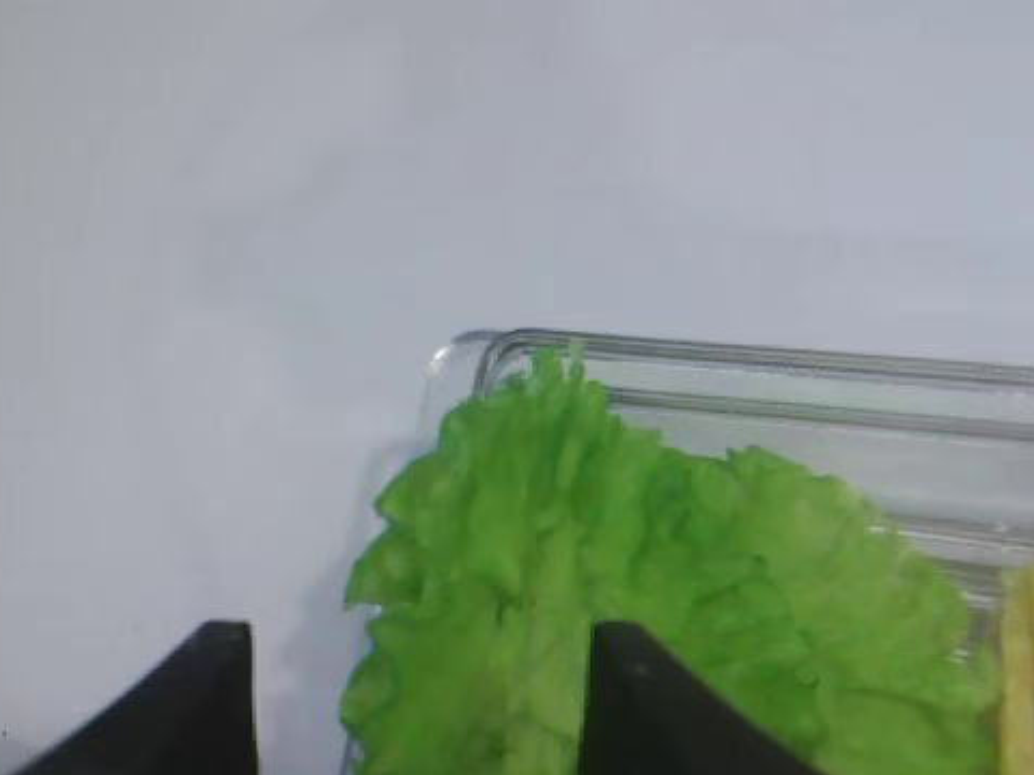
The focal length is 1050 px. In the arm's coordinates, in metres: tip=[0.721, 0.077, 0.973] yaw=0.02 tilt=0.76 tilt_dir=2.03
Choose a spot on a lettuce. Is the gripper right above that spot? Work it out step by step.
Lettuce: pixel (552, 517)
Spot straight below the gripper: (552, 732)
Error right in the image ≈ 0.002 m
Error up in the image ≈ 0.037 m
Image right, in the arm's axes = (cos(yaw), sin(yaw)) = (cos(0.02), sin(0.02)) = (1.000, 0.020)
Image up, in the arm's axes = (-sin(yaw), cos(yaw)) = (-0.020, 1.000)
Move = error right × image right + error up × image up = 0.002 × (1.000, 0.020) + 0.037 × (-0.020, 1.000) = (0.001, 0.037) m
New position = tip + move = (0.721, 0.077) + (0.001, 0.037) = (0.722, 0.114) m
Distance to move = √(0.001² + 0.037²) = 0.037 m
Lined up (within 0.02 m)? 0.037 ≥ 0.02, so no
